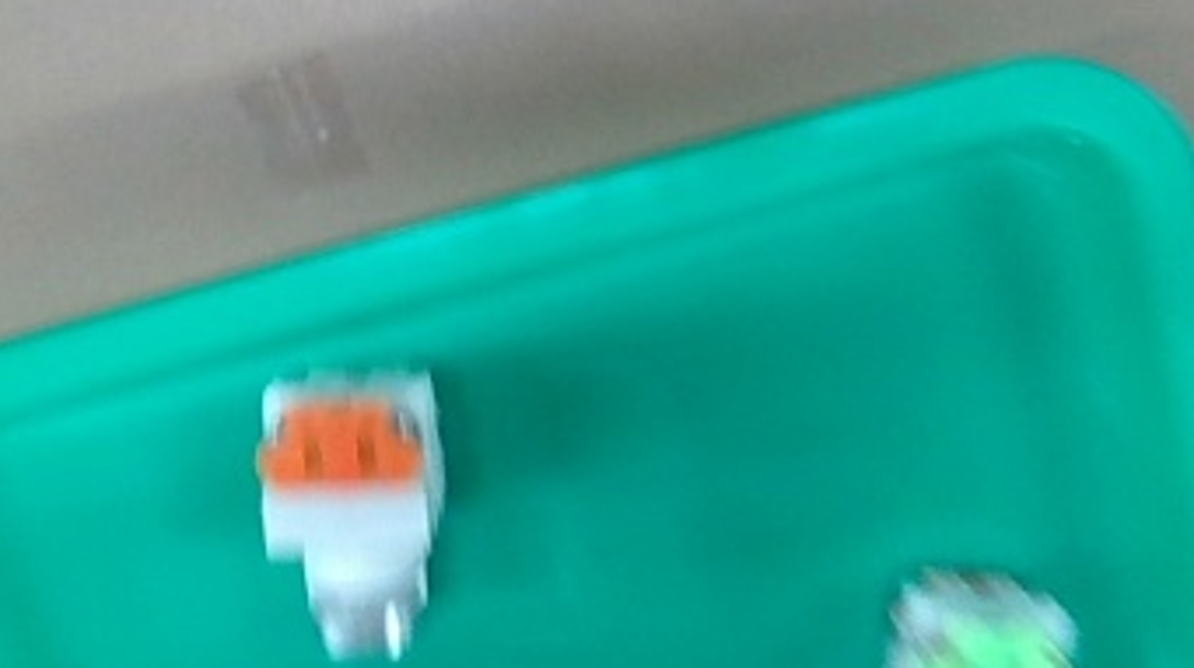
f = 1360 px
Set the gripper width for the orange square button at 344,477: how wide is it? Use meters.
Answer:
0.038
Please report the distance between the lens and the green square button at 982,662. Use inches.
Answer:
12.2
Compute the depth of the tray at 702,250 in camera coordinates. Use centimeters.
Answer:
31.5
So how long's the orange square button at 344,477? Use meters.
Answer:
0.064
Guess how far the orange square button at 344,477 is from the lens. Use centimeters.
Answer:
29.6
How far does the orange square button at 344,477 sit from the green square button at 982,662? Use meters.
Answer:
0.150
